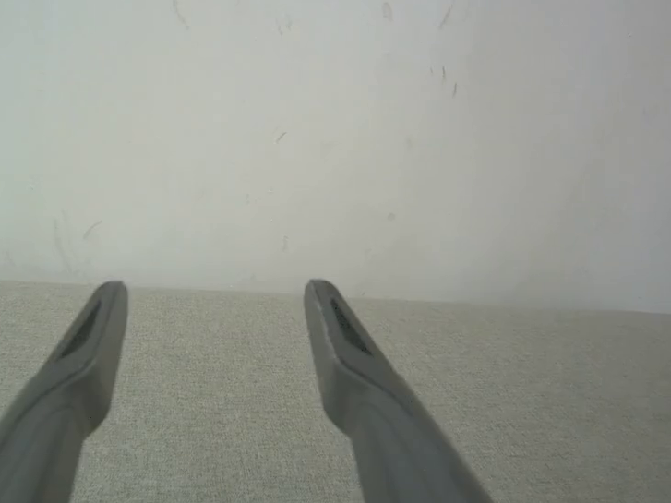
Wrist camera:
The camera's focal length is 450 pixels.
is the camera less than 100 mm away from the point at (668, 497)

Nope

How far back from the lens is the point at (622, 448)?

The depth is 31.6 cm.

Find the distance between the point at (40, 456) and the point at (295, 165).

Looks like 46.7 cm.

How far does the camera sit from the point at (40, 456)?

The point at (40, 456) sits about 5.7 cm away.

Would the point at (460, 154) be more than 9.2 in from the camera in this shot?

Yep

